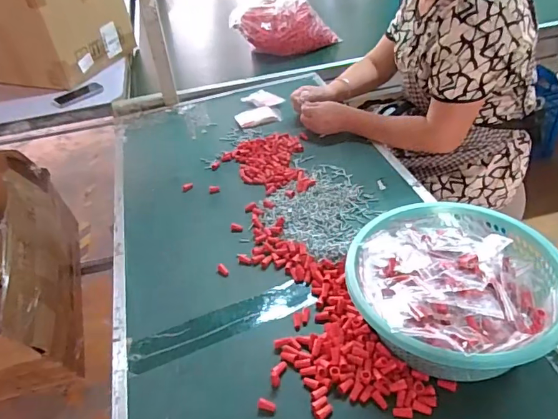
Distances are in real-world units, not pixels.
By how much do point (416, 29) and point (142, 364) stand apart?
36.10 inches

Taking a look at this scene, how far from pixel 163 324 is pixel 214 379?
140mm

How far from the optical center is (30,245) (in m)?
1.285

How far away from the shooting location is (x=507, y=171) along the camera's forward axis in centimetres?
108.6

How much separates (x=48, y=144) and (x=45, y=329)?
1688mm

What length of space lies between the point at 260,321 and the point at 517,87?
746 mm

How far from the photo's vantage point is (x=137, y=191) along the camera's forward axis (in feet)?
3.237

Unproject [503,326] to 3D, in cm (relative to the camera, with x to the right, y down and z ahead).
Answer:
(26.5, 13.8, 54.8)

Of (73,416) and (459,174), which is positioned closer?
(459,174)

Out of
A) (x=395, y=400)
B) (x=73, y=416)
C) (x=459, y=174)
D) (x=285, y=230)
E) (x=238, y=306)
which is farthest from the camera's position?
(x=73, y=416)

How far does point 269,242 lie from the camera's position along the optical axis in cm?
81.3

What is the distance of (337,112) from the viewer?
1053mm

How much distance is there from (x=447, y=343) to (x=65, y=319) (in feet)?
3.967

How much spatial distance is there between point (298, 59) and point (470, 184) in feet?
2.494

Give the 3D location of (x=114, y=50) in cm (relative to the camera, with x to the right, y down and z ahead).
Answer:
(-58.2, -56.0, 160.5)

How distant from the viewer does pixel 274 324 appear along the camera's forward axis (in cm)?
68.7

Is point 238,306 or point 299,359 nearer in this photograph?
point 299,359

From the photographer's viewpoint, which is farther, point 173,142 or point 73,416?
point 73,416

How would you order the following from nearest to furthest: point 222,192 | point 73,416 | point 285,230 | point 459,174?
point 285,230, point 222,192, point 459,174, point 73,416

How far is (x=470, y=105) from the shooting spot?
37.05 inches

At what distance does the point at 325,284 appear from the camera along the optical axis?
72.1 centimetres

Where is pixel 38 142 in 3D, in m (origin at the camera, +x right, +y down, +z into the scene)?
(-1.375, -0.380, 2.580)

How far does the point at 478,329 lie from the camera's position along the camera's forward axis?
1.801 feet
